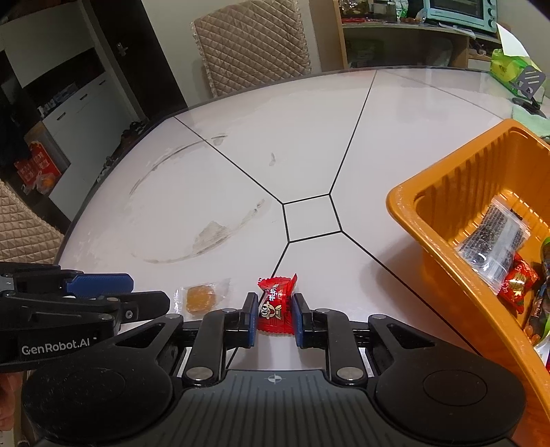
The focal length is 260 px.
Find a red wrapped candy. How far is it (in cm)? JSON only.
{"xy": [278, 289], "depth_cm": 14.5}
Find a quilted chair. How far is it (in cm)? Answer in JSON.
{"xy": [251, 45], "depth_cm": 81.5}
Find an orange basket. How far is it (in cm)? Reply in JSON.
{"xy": [413, 206], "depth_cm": 12.2}
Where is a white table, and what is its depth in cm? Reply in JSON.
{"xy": [241, 155], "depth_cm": 30.9}
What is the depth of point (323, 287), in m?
0.182
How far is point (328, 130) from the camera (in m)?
0.301
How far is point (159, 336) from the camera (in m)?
0.072
